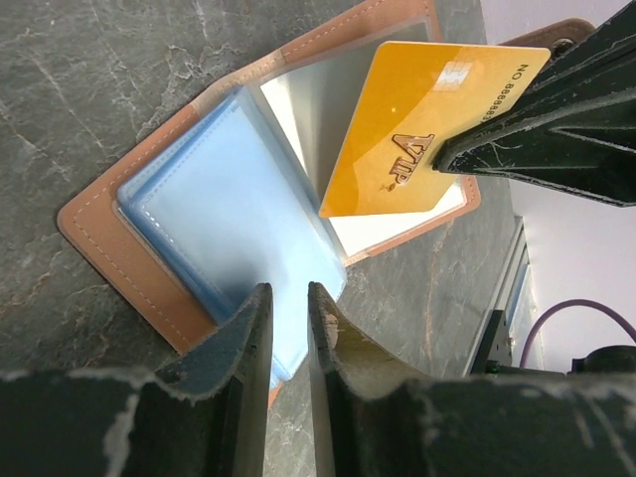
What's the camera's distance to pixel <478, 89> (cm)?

13.5 centimetres.

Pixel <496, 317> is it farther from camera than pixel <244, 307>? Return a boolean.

True

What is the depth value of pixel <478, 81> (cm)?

13.2 centimetres.

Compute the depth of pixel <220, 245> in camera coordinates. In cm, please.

13.2 centimetres.

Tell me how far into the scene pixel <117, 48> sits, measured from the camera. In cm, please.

12.1 centimetres.

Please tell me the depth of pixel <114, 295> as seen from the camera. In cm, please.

11.7 centimetres.

